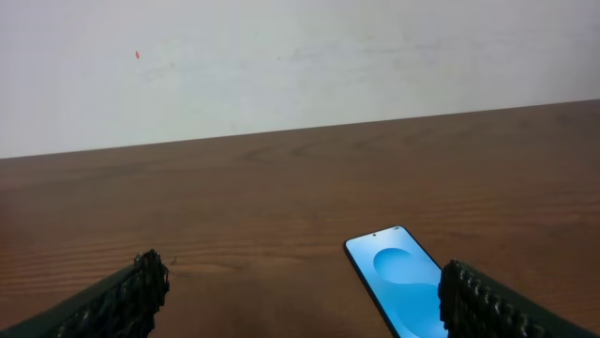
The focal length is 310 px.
Moving straight along its axis, the tool tip reaches the level of the phone after 0.149 metres.
The left-right offset of the phone with respect to the end effector is 0.094 metres to the right.
